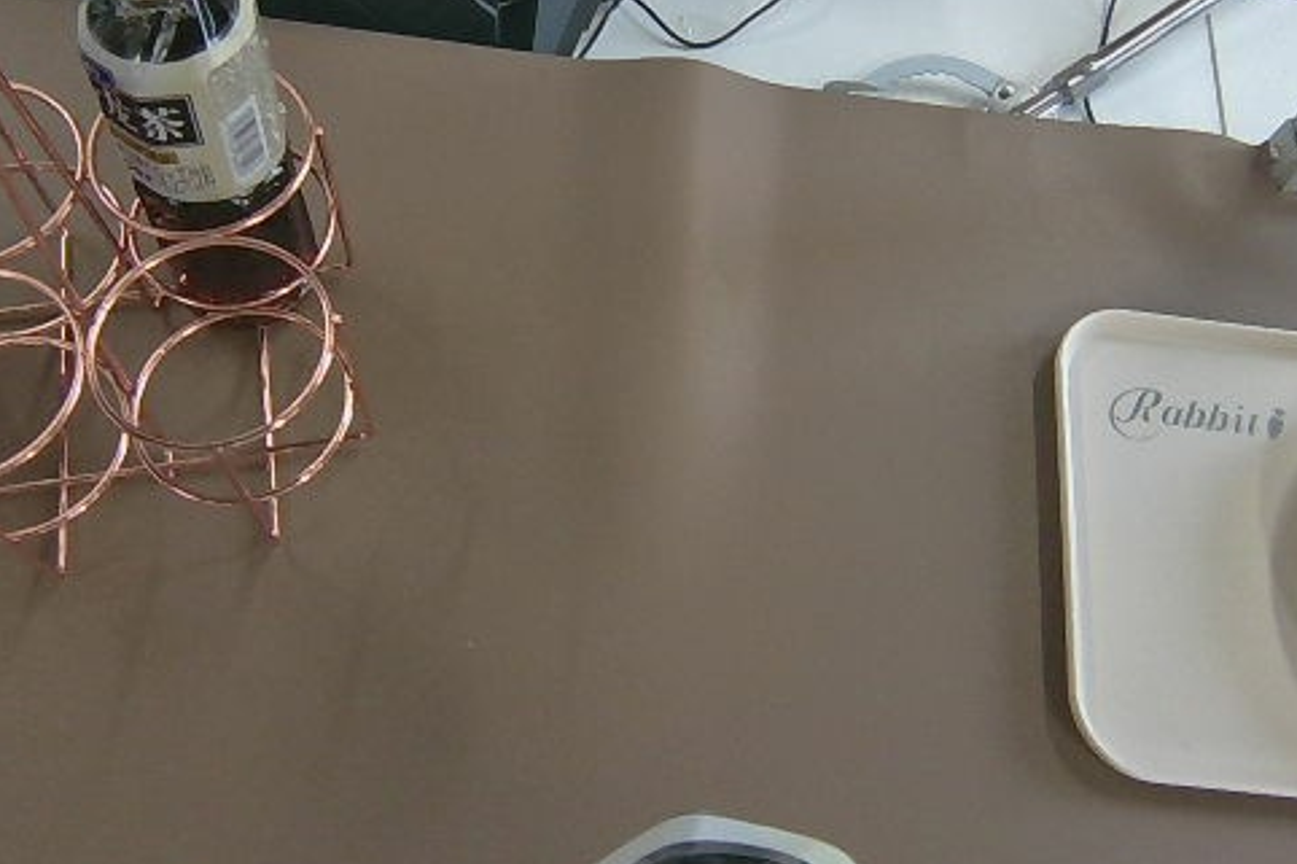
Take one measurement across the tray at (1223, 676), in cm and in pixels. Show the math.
Physical span ≈ 22.1 cm
Opposite edges: (1276, 332), (1281, 795)
Apparent span = √((1281 − 1276)² + (795 − 332)²) = 463 px
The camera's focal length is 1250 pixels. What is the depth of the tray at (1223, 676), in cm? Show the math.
Depth = focal length × physical span ÷ apparent span = 1250 × 22.1 ÷ 463 = 59.7 cm
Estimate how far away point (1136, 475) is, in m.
0.585
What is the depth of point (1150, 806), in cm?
52.1
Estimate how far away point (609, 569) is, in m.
0.547
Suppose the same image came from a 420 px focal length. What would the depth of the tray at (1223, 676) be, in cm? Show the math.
Depth = focal length × physical span ÷ apparent span = 420 × 22.1 ÷ 463 = 20.0 cm
